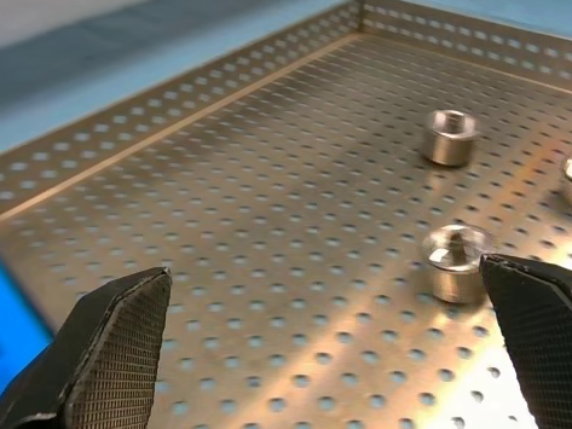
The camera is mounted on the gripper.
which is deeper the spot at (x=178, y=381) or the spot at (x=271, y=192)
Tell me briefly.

I'd go with the spot at (x=271, y=192).

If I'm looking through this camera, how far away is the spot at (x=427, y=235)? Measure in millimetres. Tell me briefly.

Maybe 281 mm.

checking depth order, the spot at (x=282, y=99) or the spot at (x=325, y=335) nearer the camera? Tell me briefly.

The spot at (x=325, y=335), I think.

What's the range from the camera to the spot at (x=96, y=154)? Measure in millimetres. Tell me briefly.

I'd say 334 mm.

